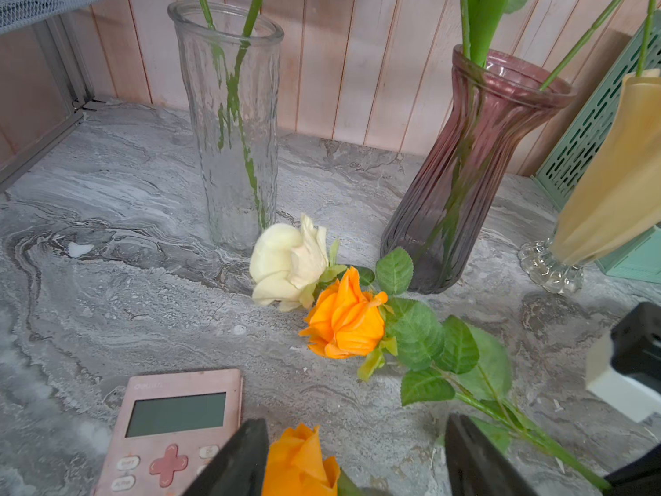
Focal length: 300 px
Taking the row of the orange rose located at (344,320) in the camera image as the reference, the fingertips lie below it.
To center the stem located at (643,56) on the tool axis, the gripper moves 10.4 inches right and 4.8 inches up.
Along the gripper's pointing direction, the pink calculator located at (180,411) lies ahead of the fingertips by 3.1 inches.
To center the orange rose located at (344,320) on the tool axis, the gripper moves 0.3 inches left and 1.3 inches down.
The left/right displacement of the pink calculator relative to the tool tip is 4.9 inches left.
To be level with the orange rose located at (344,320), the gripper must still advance 3.7 inches.
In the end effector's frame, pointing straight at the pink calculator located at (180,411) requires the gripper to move down.
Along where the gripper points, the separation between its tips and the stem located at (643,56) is 10.2 inches.
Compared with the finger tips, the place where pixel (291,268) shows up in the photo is higher.
